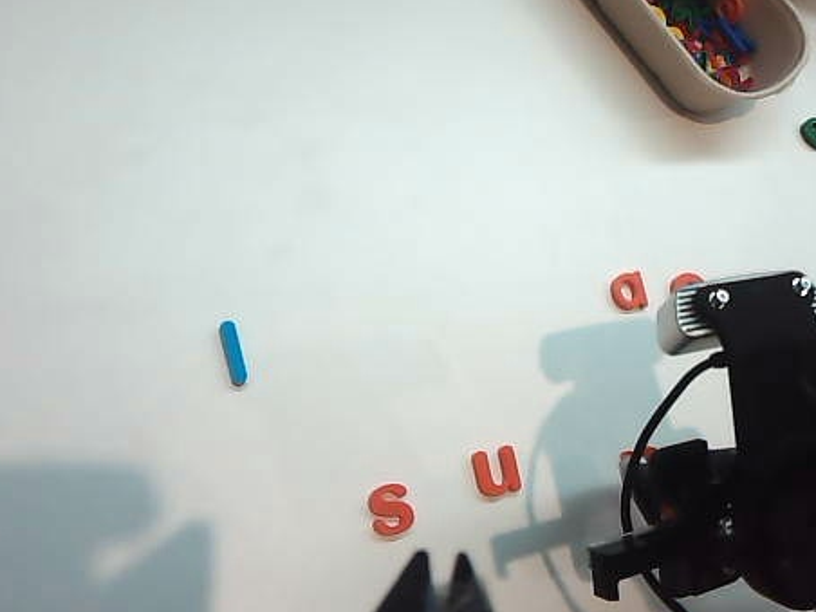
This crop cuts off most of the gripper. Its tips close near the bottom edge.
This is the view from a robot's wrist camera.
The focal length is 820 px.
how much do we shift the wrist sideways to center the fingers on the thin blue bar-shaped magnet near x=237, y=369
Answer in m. 0.128 meters left.
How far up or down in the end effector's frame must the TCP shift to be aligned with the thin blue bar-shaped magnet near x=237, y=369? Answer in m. 0.159 meters down.
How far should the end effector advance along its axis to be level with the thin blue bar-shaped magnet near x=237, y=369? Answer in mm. 252 millimeters.
